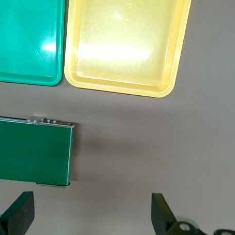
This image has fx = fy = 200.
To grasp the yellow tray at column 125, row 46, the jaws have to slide right.
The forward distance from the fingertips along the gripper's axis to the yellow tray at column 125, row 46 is 34.6 centimeters.
